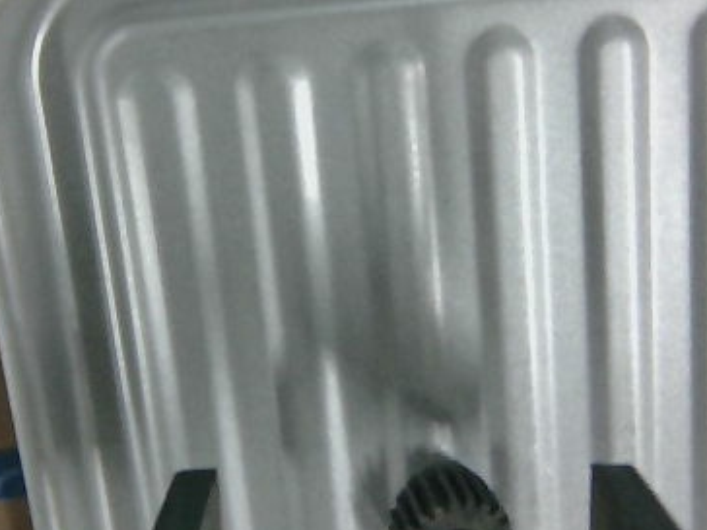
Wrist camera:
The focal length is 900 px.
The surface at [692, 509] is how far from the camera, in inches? 7.5 inches.
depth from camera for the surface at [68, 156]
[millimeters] 155 millimeters.
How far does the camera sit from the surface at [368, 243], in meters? 0.166 meters.
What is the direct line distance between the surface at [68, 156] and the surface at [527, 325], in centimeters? 9.0 centimeters.
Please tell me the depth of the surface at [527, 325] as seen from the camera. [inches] 6.9 inches.
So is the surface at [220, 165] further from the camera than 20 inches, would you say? No.
